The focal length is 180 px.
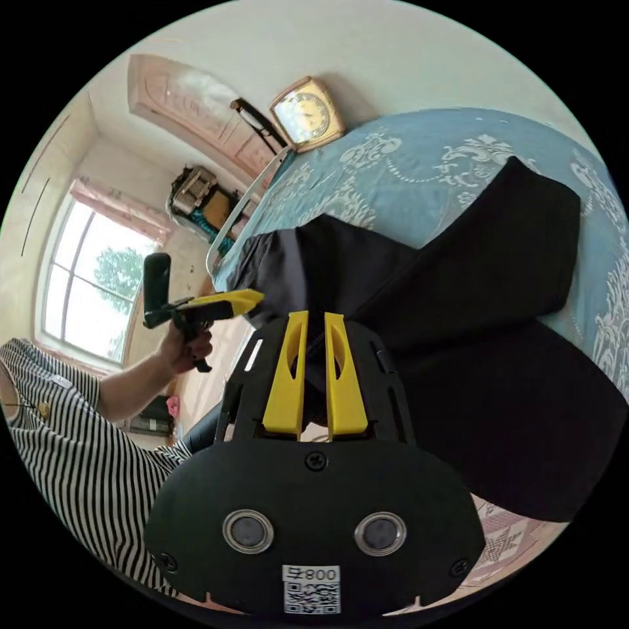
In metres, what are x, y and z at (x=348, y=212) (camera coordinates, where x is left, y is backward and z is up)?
(-0.077, -0.395, 0.257)

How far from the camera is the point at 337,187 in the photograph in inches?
18.24

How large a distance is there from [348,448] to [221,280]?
86.0 centimetres

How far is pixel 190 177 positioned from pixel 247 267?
199.5 centimetres

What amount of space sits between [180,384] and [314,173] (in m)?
3.424

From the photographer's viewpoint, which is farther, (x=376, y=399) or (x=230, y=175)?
(x=230, y=175)

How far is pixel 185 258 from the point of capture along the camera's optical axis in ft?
7.657

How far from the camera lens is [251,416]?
0.061m

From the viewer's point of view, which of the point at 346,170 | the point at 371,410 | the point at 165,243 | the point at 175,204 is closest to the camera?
the point at 371,410

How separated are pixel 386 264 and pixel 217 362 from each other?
6.774 feet

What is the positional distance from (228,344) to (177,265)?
1731 mm

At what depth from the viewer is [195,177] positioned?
1.383 meters

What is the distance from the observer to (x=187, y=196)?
1.441m

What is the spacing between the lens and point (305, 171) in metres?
0.657

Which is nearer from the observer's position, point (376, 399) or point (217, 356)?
point (376, 399)

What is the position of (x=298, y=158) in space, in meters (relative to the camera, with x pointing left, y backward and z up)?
(0.100, -0.780, 0.889)

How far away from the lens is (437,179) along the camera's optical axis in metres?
0.262

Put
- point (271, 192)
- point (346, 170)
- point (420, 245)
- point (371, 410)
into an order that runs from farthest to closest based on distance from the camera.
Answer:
point (271, 192) → point (346, 170) → point (420, 245) → point (371, 410)

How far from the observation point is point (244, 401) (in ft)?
0.214

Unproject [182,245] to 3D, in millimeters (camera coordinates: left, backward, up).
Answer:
(2031, -2208, 1116)

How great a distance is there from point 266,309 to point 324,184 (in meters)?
0.462

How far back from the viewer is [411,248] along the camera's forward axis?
0.248 metres

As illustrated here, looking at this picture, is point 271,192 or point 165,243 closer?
point 271,192
